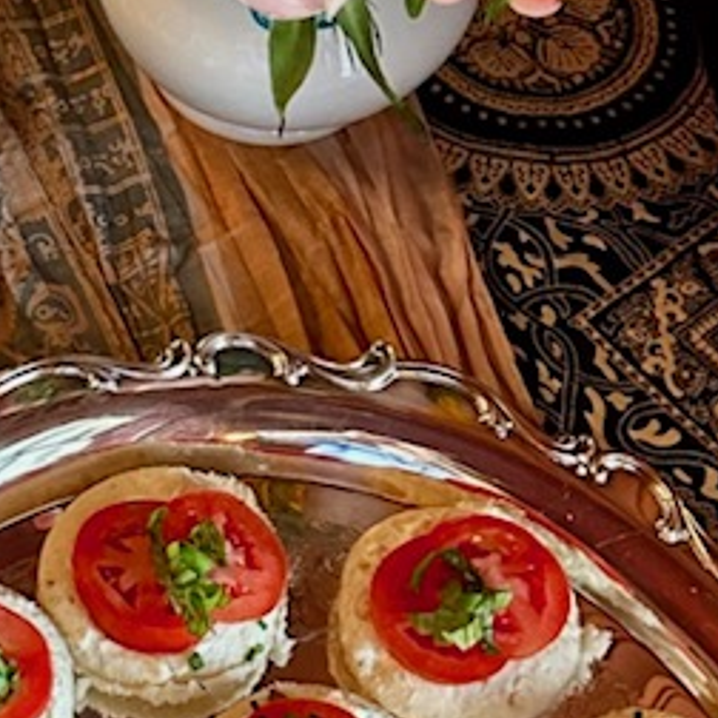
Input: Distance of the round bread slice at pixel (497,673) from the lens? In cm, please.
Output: About 77.0 centimeters
